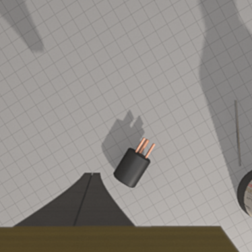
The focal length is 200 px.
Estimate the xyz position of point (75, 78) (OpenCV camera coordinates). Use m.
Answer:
(-0.059, -0.055, 0.237)

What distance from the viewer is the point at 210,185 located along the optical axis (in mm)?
250

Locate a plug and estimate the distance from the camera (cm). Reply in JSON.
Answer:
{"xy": [132, 165], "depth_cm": 21.7}

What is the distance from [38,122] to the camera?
0.238 meters

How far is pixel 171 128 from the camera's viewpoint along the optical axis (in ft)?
0.804

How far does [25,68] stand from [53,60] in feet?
0.110

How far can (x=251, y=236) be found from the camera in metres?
0.256

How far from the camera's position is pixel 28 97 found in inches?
9.29

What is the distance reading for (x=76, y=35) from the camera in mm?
235

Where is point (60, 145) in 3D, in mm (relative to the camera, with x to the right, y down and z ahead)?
(-80, 24, 240)

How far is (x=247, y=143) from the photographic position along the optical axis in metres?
0.250

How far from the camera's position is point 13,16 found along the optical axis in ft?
0.759
